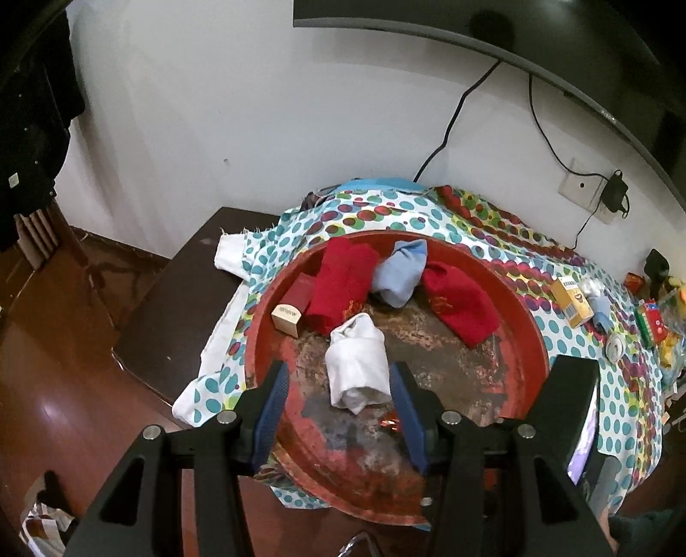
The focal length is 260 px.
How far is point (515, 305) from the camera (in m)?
0.277
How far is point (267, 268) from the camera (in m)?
0.458
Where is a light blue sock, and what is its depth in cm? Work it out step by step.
Pixel: (396, 277)
Endpoints: (385, 260), (419, 279)
Span in the image = √((419 − 385)² + (279 − 260)²) = 39 px
Physical span ≈ 4.3 cm
Depth = focal length × physical span / span in the image = 260 × 4.3 / 39 = 28.7 cm
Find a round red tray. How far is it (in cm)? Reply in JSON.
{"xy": [348, 461], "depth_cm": 19.7}
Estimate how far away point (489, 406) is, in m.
0.229
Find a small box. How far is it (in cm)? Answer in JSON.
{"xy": [289, 312], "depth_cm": 25.1}
